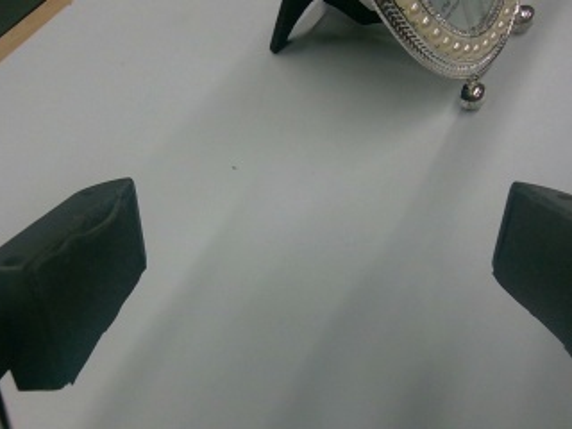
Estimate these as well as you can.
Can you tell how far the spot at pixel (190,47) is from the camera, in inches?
Roughly 10.3 inches.

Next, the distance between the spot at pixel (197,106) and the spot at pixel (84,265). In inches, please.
Estimated: 6.8 inches.

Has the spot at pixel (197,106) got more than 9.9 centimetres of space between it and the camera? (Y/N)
Y

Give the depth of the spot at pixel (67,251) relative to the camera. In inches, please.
About 2.6 inches.

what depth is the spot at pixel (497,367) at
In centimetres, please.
12.1 centimetres from the camera.

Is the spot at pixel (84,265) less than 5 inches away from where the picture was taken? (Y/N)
Y

